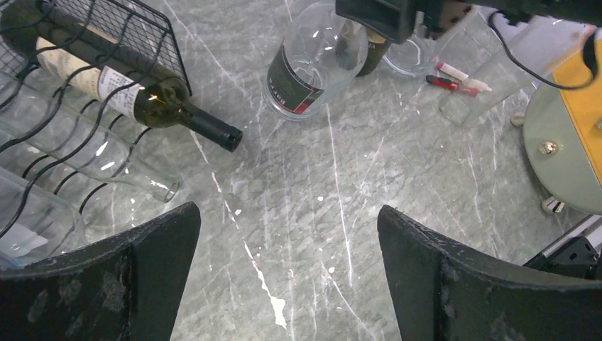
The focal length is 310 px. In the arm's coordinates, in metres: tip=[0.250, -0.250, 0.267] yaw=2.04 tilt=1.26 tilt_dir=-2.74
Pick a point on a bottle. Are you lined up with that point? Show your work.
Bottle: pixel (319, 60)
Spot straight below the gripper: (251, 258)
Offset right in the image ~ 0.049 m
Offset up in the image ~ 0.192 m
Image right, in the arm's axes = (cos(yaw), sin(yaw)) = (cos(2.04), sin(2.04)) = (-0.452, 0.892)
Image up, in the arm's axes = (-sin(yaw), cos(yaw)) = (-0.892, -0.452)
Move = offset right * image right + offset up * image up = 0.049 * (-0.452, 0.892) + 0.192 * (-0.892, -0.452) = (-0.193, -0.043) m
New position = tip + move = (0.250, -0.250) + (-0.193, -0.043) = (0.057, -0.293) m
Length of the move = sqrt((-0.193)**2 + (-0.043)**2) = 0.198 m
Lined up (within 0.02 m)? 0.198 >= 0.02, so no
